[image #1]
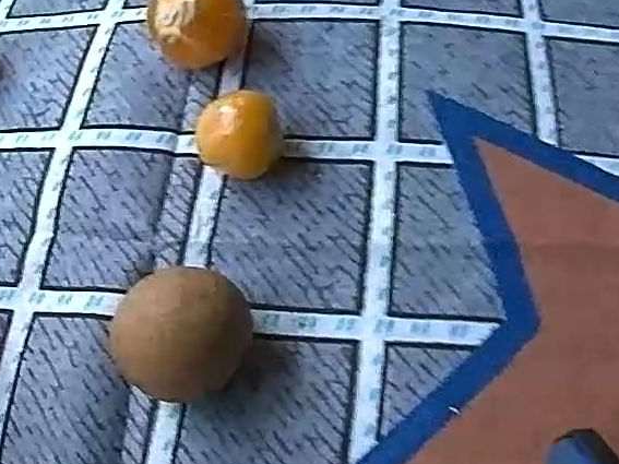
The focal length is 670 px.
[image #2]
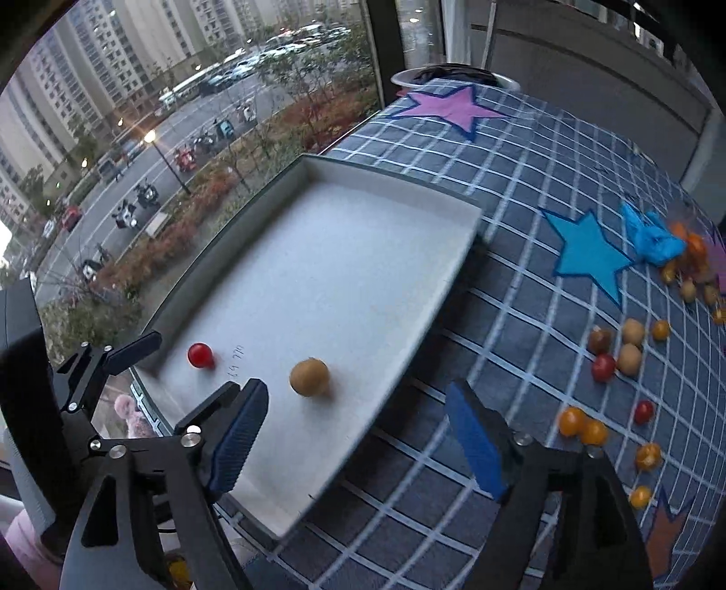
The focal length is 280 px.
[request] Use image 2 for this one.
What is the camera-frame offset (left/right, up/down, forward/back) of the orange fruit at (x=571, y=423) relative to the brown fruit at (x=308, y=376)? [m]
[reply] Right by 0.176 meters; down by 0.034 meters; back by 0.038 meters.
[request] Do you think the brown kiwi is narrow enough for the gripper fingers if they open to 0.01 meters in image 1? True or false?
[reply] False.
